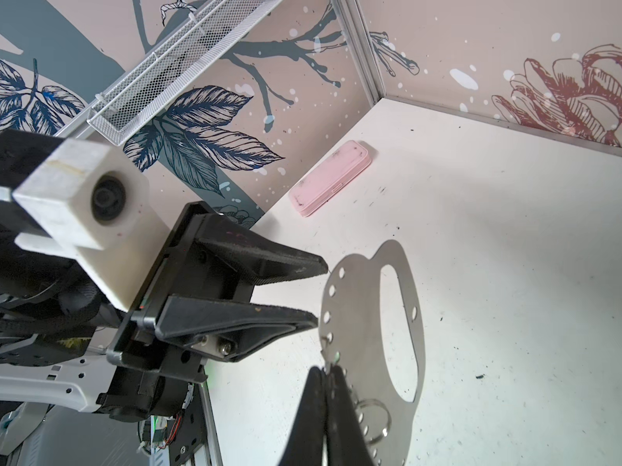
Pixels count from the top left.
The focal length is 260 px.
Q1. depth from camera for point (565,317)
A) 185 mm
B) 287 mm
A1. B

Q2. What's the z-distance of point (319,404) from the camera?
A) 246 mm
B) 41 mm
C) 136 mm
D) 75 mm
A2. D

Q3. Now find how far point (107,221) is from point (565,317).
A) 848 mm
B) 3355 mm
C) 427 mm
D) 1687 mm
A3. C

